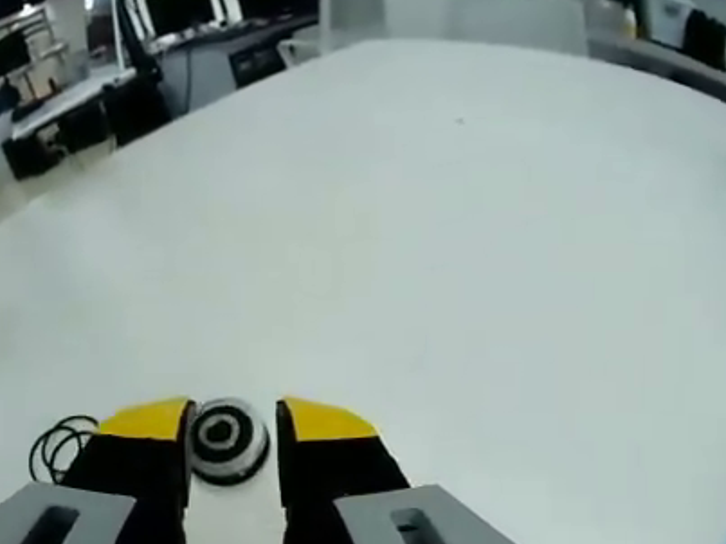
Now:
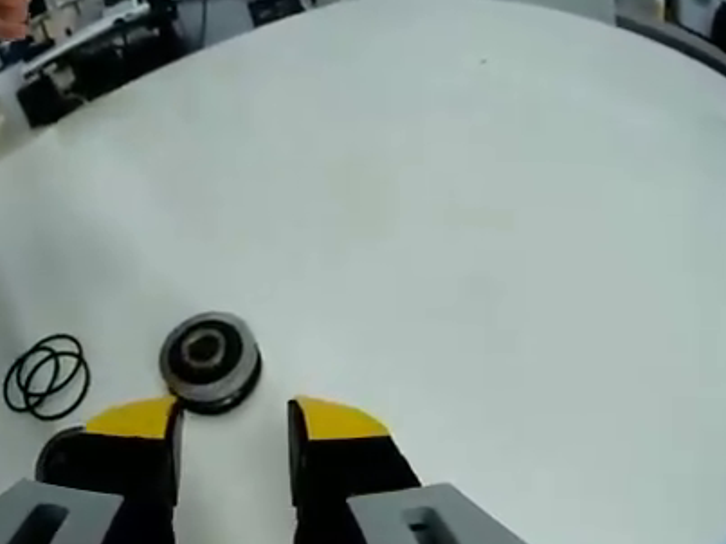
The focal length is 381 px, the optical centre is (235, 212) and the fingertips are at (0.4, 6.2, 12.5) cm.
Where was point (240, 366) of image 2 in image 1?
[251, 446]
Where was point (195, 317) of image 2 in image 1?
[209, 403]
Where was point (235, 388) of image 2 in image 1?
[247, 464]
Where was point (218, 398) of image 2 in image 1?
[233, 473]
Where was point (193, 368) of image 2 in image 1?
[211, 449]
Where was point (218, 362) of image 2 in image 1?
[233, 445]
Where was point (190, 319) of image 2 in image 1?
[205, 405]
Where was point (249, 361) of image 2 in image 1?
[259, 440]
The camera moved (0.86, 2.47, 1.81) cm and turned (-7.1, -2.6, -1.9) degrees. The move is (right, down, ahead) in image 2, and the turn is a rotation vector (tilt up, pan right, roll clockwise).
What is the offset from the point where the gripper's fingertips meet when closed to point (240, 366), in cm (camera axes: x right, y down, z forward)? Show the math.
Match in image 1: (251, 446)
Lens distortion: noticeable, but triangulation still works here
With the camera's turn undone = (251, 446) rotated by (7.1, 2.6, 1.9) degrees = (260, 386)
Parallax in x = 260 - 240 = 20 px
Pixels from centre = 260 - 235 = 25 px
Depth = (focal length * move right - pixels from centre * move ahead) / parallax = (381 * 0.86 - 25 * 1.81) / 20 = (327.66 - 45.25) / 20 = 282.41 / 20 = 14.1 cm
Right of the camera ~ 0.2 cm
Down from the camera ~ 6.1 cm
Offset = (right, down, depth) - fingertips = (0.2, 6.1, 14.1) - (0.4, 6.2, 12.5) = (-0.2, -0.1, 1.6) cm
Is that point where the fingertips would close? no
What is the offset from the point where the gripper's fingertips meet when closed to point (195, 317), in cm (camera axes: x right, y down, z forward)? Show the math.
Match in image 1: (209, 403)
Lens distortion: too large to triangulate
Depth ~ 16.2 cm
Right of the camera ~ -1.8 cm
Down from the camera ~ 4.6 cm
Offset = (right, down, depth) - fingertips = (-1.8, 4.6, 16.2) - (0.4, 6.2, 12.5) = (-2.2, -1.6, 3.7) cm
Is that point where the fingertips would close? no
